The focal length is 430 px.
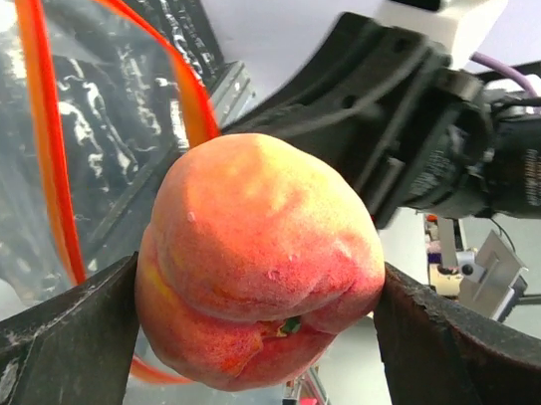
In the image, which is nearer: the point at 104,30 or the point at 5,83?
the point at 5,83

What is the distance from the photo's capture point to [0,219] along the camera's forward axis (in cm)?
32.0

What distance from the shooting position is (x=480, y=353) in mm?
70

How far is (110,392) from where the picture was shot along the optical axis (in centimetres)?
10.7

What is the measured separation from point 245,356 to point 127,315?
0.035 m

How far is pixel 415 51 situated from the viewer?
0.178 meters

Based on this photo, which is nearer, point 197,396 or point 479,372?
point 479,372

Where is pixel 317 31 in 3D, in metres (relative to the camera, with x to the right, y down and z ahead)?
(0.077, -0.283, 0.717)

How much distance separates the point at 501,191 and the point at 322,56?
12.2 cm

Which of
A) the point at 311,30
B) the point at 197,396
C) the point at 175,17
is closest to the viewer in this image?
the point at 197,396

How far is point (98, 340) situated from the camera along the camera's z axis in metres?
0.099

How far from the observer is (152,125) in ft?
1.700

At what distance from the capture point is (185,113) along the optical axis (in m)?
0.168

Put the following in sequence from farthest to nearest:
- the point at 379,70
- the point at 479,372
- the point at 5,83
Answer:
the point at 5,83, the point at 379,70, the point at 479,372

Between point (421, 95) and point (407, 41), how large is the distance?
2.4 centimetres

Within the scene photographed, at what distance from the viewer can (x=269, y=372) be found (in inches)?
4.76

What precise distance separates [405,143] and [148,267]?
0.441 ft

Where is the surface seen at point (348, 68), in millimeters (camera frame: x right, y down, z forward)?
(35, -61, 198)

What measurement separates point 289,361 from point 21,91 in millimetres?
342

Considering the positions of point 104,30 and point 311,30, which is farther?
point 311,30

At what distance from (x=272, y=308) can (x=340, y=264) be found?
20 mm

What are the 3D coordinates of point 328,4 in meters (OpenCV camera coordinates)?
(0.091, -0.313, 0.684)

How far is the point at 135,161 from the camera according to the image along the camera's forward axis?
0.479 meters
